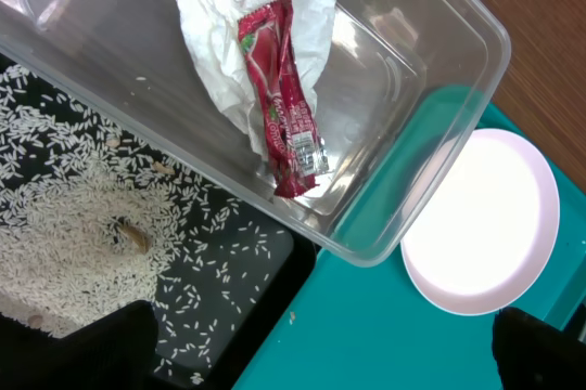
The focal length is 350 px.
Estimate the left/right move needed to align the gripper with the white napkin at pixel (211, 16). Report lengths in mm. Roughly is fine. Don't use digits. left: seventy-nine millimetres
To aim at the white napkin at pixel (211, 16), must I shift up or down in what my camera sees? up
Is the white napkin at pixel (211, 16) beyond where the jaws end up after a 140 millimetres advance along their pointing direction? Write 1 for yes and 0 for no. 1
